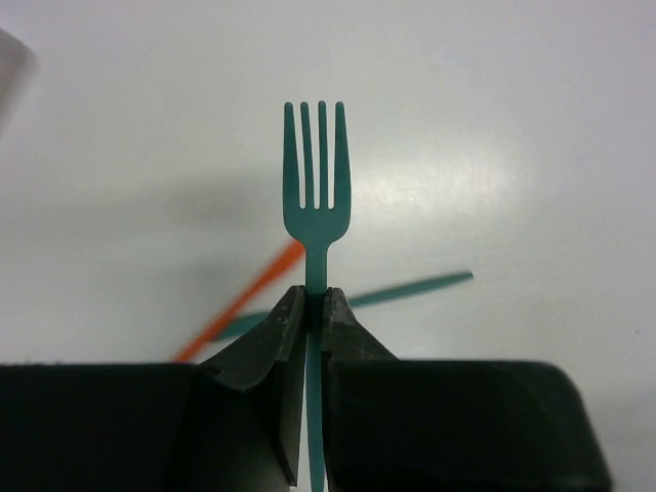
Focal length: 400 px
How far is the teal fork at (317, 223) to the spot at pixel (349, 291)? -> 132 mm.
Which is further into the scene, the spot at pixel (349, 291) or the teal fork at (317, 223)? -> The spot at pixel (349, 291).
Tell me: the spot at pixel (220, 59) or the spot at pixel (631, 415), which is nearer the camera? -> The spot at pixel (220, 59).
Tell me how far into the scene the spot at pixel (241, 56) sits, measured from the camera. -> 242 mm.
